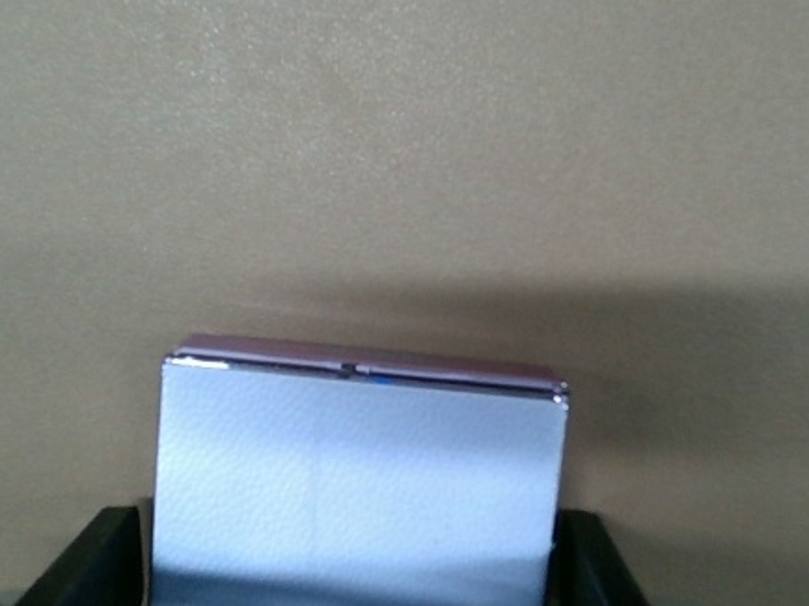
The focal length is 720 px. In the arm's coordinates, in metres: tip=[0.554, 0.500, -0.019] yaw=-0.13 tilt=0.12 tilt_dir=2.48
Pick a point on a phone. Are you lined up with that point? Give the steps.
Phone: at (356, 534)
Going straight down, the gripper lands at: (358, 530)
Offset right in the image ~ 0.006 m
Offset up in the image ~ 0.012 m
Image right, in the arm's axes = (cos(yaw), sin(yaw)) = (cos(-0.13), sin(-0.13)) = (0.992, -0.130)
Image up, in the arm's axes = (-sin(yaw), cos(yaw)) = (0.130, 0.992)
Move = offset right * image right + offset up * image up = 0.006 * (0.992, -0.130) + 0.012 * (0.130, 0.992) = (0.008, 0.011) m
Target = tip + move = (0.554, 0.500) + (0.008, 0.011) = (0.562, 0.511) m
Distance to move = sqrt(0.008**2 + 0.011**2) = 0.014 m
Lined up (within 0.02 m)? 0.014 < 0.02, so yes
